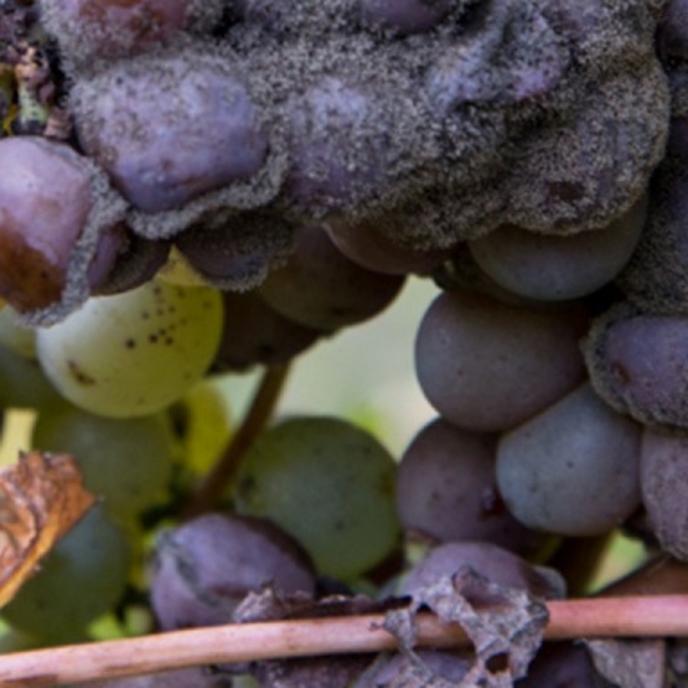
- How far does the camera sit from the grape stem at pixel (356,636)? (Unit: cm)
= 20.7
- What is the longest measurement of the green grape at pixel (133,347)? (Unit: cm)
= 1.5
